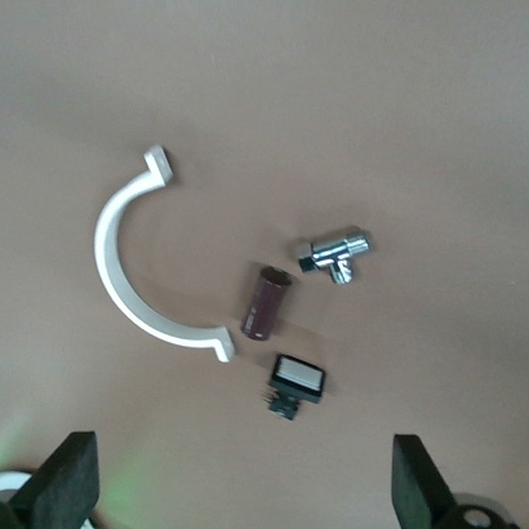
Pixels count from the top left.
Query: Relative to where the hand is now, is the silver fitting left or right?
Result: right
Query: Is the robot's tool lined up with the brown cylinder, allowing 3 cm of error?
Result: yes
Query: With 57 cm more along my pointing direction, would I still be short of the brown cylinder?
Result: no
Query: As the gripper's camera sees it, which way, up or down, to aim at the silver fitting?
Result: up
Query: how much further forward from the fingertips to the silver fitting
I need it in centimetres.
Result: approx. 25.1 cm
